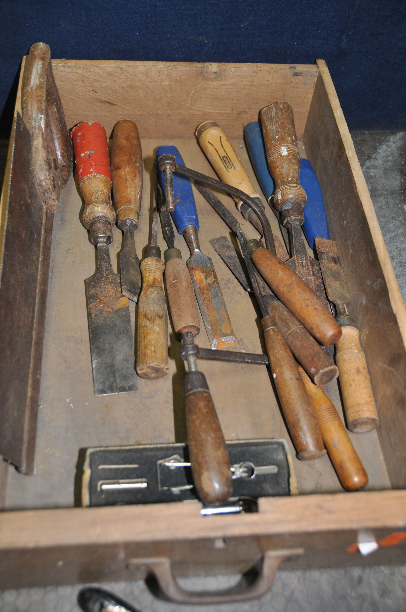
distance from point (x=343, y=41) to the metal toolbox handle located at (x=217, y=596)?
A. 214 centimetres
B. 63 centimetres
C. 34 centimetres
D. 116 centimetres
B.
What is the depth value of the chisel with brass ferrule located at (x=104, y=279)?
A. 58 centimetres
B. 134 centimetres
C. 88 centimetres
A.
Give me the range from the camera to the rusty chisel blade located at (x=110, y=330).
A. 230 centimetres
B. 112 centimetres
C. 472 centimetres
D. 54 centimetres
D.
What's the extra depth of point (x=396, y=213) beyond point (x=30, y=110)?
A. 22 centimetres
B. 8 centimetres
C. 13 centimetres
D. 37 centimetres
C.
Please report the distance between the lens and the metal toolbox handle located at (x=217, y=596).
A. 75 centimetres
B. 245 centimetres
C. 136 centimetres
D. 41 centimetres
D.
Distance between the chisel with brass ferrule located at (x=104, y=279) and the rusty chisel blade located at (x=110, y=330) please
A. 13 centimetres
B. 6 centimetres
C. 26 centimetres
B.
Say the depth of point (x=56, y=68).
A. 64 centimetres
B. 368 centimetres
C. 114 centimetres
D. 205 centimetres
A.
